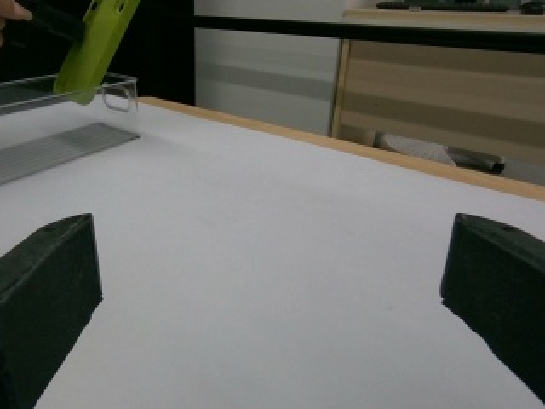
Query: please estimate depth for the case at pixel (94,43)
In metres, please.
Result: 0.411 meters, roughly.
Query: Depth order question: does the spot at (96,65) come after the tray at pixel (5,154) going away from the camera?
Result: Yes
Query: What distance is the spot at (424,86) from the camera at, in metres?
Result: About 1.362 meters from the camera.
